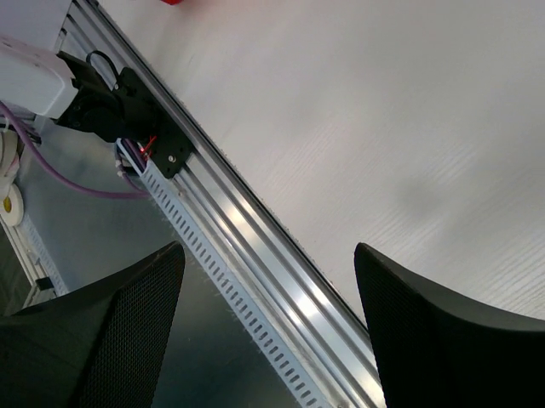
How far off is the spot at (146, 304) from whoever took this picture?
Roughly 9.7cm
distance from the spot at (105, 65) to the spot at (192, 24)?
Roughly 20.7cm
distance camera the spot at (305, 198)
Roughly 39.5cm
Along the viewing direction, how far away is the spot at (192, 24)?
Roughly 46.5cm
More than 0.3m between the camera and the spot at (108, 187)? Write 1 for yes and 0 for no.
1
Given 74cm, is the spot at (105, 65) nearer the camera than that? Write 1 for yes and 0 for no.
1
